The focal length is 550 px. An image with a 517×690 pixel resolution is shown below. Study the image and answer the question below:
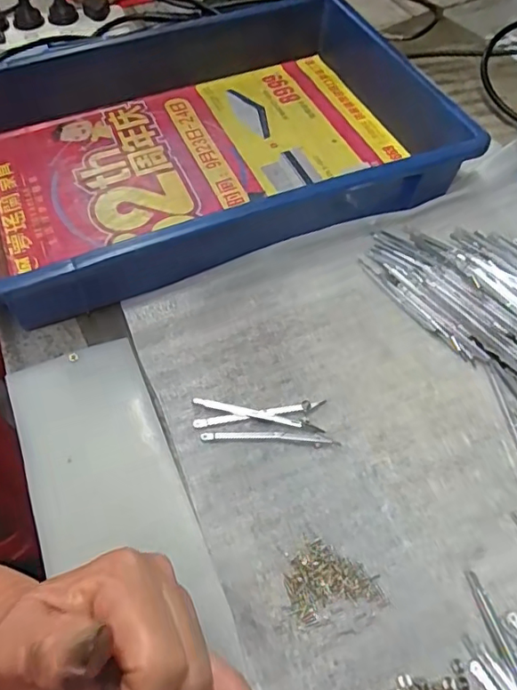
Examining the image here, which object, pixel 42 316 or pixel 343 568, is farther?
pixel 42 316

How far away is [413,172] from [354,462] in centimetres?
23.6

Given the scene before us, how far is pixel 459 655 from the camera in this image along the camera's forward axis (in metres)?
0.33

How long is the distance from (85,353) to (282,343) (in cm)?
15.1

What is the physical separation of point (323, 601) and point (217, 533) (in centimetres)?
7.3

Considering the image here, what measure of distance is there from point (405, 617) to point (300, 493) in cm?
9.0

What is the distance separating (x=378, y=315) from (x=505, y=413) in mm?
115

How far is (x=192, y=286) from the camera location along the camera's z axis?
436 millimetres

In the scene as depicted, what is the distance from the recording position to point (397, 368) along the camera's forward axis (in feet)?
1.39

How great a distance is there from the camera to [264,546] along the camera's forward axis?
355mm

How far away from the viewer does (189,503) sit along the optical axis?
1.188 feet

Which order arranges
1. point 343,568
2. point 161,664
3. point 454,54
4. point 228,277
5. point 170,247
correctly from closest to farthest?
point 161,664, point 343,568, point 170,247, point 228,277, point 454,54

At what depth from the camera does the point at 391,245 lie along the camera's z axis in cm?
47.7

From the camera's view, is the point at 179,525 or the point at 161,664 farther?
the point at 179,525

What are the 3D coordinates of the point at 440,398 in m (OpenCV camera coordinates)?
(0.132, 0.038, 0.412)

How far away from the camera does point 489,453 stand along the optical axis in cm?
39.3

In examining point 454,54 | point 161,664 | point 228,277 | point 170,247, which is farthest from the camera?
point 454,54

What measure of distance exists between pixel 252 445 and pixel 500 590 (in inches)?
6.69

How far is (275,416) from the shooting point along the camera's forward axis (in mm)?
397

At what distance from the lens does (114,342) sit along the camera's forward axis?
1.357 feet

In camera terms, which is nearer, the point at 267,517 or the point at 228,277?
the point at 267,517

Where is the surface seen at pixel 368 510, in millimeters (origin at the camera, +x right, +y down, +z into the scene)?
(71, 106, 370)

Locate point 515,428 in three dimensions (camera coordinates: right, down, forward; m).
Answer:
(0.180, 0.057, 0.402)
